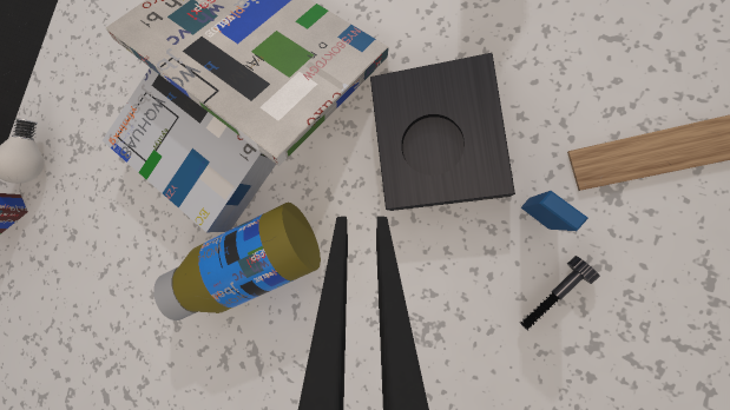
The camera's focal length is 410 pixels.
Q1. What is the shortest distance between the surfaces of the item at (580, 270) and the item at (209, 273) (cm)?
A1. 11.2

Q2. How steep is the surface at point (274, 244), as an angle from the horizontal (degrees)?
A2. 1

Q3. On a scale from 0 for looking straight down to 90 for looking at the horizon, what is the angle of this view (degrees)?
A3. 13

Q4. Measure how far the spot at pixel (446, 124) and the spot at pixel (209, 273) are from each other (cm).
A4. 15.5

